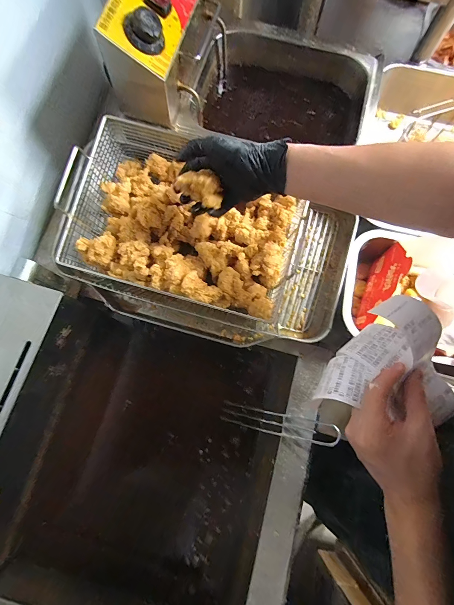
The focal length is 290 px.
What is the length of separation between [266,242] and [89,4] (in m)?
0.668

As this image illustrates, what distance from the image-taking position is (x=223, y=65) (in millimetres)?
600

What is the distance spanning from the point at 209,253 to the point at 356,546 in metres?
0.607

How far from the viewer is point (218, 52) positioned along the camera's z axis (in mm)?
582

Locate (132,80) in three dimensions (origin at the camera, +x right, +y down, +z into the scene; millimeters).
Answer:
(-152, -356, 468)

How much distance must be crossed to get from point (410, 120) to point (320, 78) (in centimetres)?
25.4

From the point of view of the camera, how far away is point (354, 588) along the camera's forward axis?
81.0 cm

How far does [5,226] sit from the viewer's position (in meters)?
0.533

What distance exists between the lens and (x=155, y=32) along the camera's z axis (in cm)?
40.2

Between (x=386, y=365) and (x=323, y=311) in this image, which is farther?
(x=323, y=311)

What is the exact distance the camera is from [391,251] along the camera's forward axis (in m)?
0.513

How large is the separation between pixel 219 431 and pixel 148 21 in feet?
2.237

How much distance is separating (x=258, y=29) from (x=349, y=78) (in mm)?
203

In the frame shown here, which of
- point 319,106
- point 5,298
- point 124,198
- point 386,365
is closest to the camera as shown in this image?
point 386,365

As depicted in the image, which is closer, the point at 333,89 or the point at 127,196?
the point at 127,196

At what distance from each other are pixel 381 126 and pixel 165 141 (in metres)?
0.539

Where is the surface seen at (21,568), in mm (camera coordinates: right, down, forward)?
(-365, 473, 518)

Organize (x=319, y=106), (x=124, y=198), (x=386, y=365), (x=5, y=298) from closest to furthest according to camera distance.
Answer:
(x=386, y=365) → (x=5, y=298) → (x=124, y=198) → (x=319, y=106)

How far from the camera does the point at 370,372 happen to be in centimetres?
29.9

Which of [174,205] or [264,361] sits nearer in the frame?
[174,205]

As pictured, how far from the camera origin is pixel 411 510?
0.878ft

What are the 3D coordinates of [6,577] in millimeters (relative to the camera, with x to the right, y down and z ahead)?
(-376, 468, 496)

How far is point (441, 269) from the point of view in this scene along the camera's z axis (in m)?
0.522
